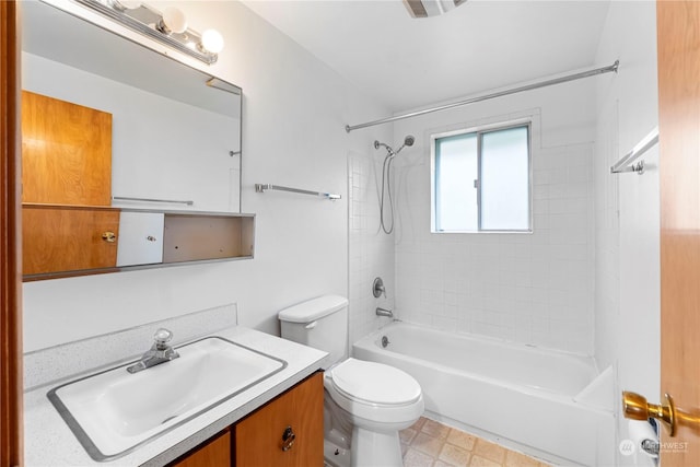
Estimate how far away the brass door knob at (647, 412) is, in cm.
51.1
